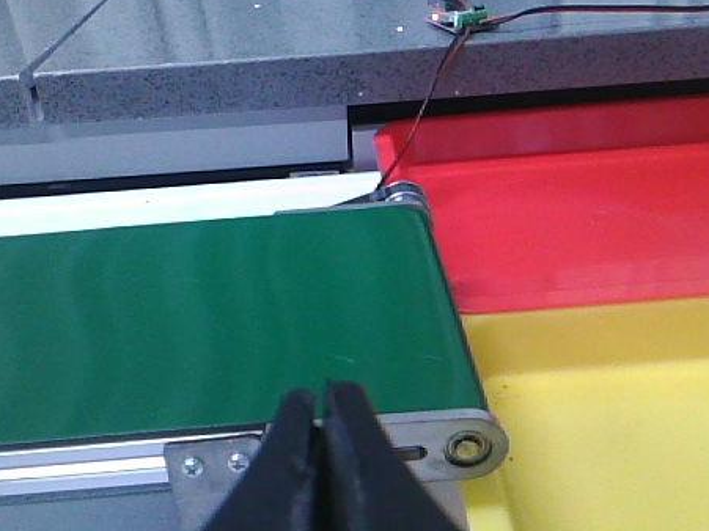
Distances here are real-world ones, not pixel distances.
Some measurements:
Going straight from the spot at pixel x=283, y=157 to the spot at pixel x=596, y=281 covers 0.259m.
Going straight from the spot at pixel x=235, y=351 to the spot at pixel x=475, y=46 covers 0.328m.
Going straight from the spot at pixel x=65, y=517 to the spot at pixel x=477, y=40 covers 0.399m.
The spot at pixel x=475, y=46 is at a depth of 0.536m.
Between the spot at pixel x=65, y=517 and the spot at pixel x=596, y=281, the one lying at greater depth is the spot at pixel x=596, y=281.
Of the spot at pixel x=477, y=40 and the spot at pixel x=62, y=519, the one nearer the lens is the spot at pixel x=62, y=519.
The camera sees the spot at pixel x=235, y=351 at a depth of 0.297m.
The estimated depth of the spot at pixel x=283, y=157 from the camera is 0.595m.
